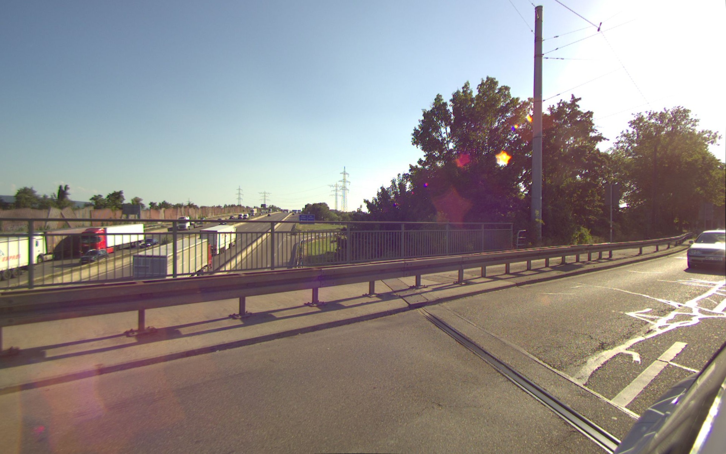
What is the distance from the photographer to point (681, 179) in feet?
162

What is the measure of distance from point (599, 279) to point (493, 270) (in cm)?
282

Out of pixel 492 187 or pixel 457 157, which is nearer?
pixel 492 187

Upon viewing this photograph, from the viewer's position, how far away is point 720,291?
8.78 m

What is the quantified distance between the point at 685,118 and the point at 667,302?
58.2 meters

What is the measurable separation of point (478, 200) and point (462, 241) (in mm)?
5852

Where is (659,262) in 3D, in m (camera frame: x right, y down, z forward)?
(12.53, 1.59, 15.63)

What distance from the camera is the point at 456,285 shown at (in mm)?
8544

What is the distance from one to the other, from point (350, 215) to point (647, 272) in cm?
1346

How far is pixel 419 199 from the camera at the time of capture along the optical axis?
21.5 meters

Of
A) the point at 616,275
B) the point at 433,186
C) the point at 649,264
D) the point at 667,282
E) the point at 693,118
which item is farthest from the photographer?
the point at 693,118

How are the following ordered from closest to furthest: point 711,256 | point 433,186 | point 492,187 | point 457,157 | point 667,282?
point 667,282 → point 711,256 → point 433,186 → point 492,187 → point 457,157

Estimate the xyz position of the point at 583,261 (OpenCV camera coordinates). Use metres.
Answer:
(8.36, 1.41, 13.91)

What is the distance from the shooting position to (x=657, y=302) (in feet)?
24.4

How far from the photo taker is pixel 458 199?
22.5m

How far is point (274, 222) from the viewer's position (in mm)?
9625

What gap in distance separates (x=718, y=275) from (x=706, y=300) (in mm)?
5575

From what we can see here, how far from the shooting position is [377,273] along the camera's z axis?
7.01 m

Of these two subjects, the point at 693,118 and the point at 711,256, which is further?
the point at 693,118

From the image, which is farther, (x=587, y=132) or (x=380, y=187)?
(x=587, y=132)

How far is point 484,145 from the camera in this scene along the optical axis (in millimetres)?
24632

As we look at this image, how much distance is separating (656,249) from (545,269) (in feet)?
48.0

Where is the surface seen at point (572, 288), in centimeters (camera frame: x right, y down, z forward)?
(514, 152, 901)
